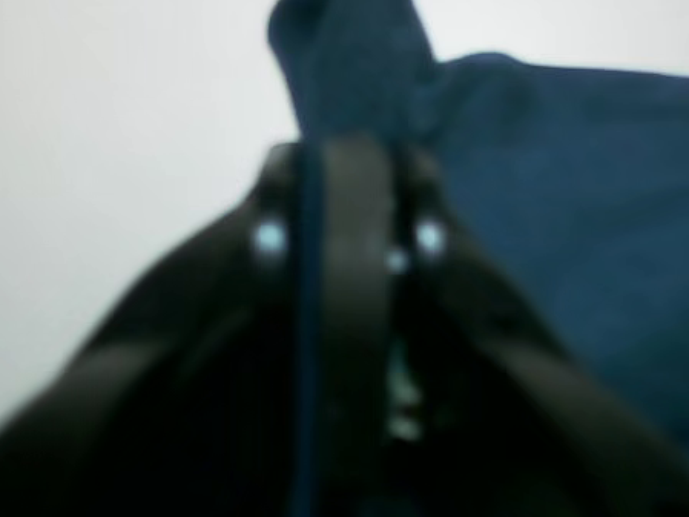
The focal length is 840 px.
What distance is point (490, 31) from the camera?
181 millimetres

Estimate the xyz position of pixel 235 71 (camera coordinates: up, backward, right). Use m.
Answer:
(0.041, -0.184, -0.024)

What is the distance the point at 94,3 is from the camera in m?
0.19

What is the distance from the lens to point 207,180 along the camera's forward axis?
0.583 feet

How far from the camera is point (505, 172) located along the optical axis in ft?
0.55

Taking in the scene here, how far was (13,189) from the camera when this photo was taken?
0.18m

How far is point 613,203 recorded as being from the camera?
0.535ft

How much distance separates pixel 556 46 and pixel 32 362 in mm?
129

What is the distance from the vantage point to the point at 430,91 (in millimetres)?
172

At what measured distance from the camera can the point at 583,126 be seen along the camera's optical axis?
17.0 cm

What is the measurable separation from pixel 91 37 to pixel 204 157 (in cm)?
4.1

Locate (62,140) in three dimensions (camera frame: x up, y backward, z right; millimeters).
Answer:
(26, -183, -62)

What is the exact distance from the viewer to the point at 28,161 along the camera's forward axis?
0.596 feet

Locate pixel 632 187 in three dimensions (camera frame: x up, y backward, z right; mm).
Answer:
(14, -164, 56)
